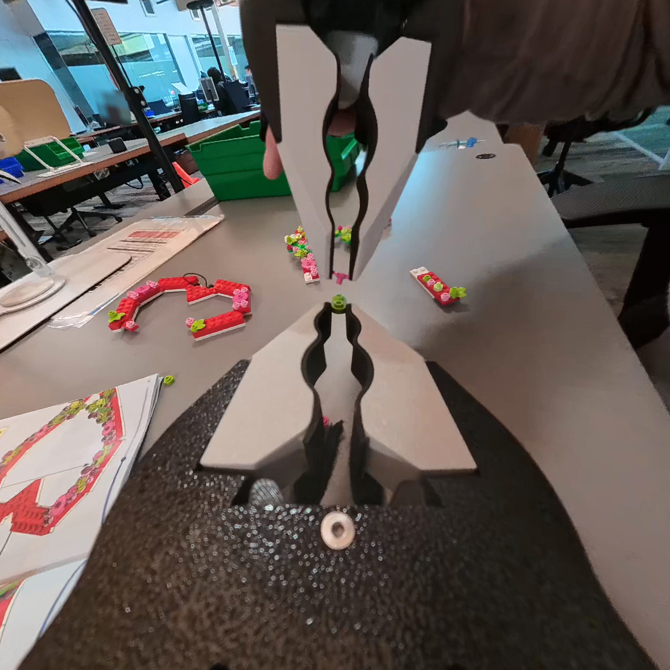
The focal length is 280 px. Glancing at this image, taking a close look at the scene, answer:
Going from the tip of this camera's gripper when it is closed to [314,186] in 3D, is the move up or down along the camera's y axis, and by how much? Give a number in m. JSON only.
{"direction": "up", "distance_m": 0.053}

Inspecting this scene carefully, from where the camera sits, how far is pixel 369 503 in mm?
149

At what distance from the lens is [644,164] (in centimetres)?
220.8

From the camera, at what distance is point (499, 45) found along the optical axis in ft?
0.61

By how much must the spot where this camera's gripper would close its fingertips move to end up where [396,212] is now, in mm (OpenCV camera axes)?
(90, -165, 262)

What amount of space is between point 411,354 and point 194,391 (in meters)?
0.19

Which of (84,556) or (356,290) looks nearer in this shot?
(84,556)

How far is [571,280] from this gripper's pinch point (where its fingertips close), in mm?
234

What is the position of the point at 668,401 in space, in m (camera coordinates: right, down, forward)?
(0.211, 0.042, 0.178)

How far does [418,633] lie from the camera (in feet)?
0.13

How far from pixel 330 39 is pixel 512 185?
1.319 feet

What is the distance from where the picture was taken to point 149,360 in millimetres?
258

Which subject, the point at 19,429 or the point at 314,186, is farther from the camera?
the point at 19,429

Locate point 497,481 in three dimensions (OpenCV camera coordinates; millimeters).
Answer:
(35, 32, 61)

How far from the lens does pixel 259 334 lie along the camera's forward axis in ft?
0.86

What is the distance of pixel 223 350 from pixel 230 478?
0.21 m

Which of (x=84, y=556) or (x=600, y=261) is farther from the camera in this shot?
(x=600, y=261)

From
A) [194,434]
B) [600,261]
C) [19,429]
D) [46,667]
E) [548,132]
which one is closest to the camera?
[46,667]

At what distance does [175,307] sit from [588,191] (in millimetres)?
536

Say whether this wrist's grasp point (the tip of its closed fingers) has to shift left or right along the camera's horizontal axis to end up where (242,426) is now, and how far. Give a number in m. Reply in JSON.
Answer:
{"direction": "left", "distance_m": 0.024}

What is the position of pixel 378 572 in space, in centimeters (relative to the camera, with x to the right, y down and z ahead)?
(0.7, 3.8, 4.5)

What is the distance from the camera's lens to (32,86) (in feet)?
4.17

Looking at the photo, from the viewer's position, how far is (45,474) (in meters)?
0.18

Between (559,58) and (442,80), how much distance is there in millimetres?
153

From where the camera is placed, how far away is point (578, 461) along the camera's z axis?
0.15 m

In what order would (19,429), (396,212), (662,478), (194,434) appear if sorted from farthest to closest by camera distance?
(396,212) > (19,429) > (662,478) > (194,434)

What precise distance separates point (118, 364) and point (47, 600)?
17.9cm
